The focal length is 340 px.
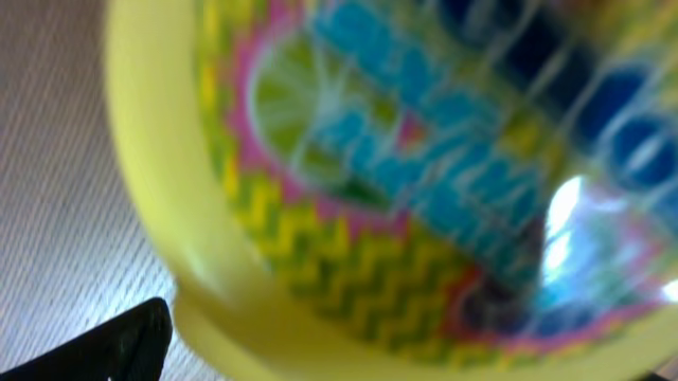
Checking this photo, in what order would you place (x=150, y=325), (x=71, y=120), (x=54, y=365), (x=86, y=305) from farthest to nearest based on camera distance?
(x=86, y=305)
(x=71, y=120)
(x=150, y=325)
(x=54, y=365)

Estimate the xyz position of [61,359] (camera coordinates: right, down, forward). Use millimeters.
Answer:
(-49, 30, 61)

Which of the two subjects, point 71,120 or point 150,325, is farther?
point 71,120

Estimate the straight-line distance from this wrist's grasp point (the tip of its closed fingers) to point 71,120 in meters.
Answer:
0.113

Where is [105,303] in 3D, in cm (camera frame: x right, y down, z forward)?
(-9.5, 4.7, 14.1)

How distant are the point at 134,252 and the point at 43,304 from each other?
0.161 feet

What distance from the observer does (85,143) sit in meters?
0.122

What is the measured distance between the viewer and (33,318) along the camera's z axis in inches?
5.65

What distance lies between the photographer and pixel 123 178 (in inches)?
4.92

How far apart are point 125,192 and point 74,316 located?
0.063 meters

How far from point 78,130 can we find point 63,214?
35 mm

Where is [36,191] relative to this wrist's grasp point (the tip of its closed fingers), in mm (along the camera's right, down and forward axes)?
(-113, -34, 33)

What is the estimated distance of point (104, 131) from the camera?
0.396 ft

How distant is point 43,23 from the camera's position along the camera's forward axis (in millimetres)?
112

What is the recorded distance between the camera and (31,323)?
144 mm

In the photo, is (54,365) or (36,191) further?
(36,191)

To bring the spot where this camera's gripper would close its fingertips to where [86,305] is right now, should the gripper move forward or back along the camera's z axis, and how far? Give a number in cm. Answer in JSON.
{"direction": "forward", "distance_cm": 4.6}

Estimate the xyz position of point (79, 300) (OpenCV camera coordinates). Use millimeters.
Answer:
(-106, 46, 140)

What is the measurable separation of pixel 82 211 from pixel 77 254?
19mm

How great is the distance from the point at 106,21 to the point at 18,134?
54 millimetres

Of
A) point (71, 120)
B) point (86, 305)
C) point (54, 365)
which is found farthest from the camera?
point (86, 305)

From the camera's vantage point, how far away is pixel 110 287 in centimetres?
13.8

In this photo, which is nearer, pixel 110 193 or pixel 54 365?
pixel 54 365

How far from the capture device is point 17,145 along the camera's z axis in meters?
0.123

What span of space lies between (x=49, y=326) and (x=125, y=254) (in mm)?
52

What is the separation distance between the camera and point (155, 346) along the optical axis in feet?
0.286
